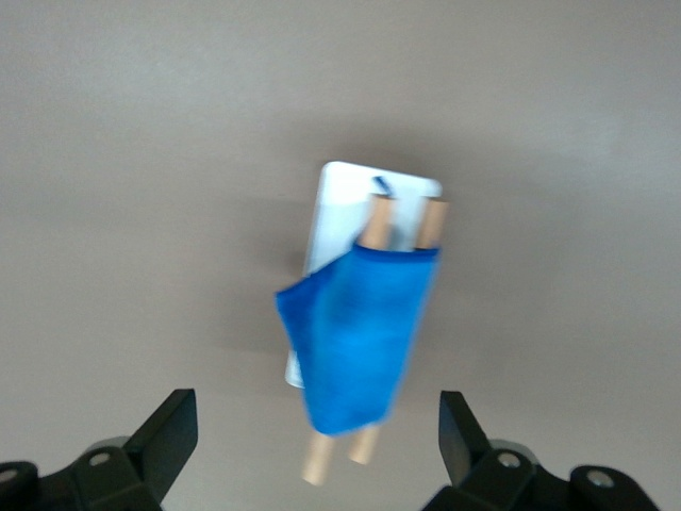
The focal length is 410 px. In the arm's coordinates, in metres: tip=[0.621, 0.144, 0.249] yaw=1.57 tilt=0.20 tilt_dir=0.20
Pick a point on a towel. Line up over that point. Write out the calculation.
Towel: pixel (351, 316)
Where the gripper would land: (321, 275)
Gap right in the picture ≈ 0.021 m
Gap up in the picture ≈ -0.014 m
Picture right, in the arm's axes = (cos(yaw), sin(yaw)) = (cos(1.57), sin(1.57)) = (0.001, 1.000)
Picture up, in the arm's axes = (-sin(yaw), cos(yaw)) = (-1.000, 0.001)
Move = gap right * picture right + gap up * picture up = 0.021 * (0.001, 1.000) + (-0.014) * (-1.000, 0.001) = (0.014, 0.021) m
New position = tip + move = (0.621, 0.144) + (0.014, 0.021) = (0.635, 0.165) m
Distance to move = sqrt(0.014^2 + 0.021^2) = 0.025 m
Lined up already (within 0.02 m)? 0.025 >= 0.02, so no
